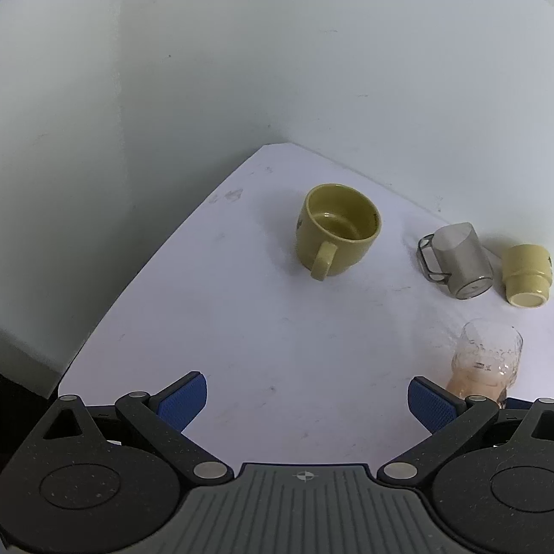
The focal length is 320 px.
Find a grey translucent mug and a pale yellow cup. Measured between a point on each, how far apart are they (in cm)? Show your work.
Grey translucent mug: pixel (465, 272), depth ≈ 38.0 cm
Pale yellow cup: pixel (338, 223), depth ≈ 37.6 cm
Gap in the image plane ≈ 17.7 cm
Depth gap = 38.0 − 37.6 = 0.4 cm
Straight-line distance = √(gap in the image plane² + depth gap²) = √(17.7² + 0.4²) = 17.7 cm
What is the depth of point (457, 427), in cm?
7.6
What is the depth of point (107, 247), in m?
0.752
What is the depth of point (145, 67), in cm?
43.0
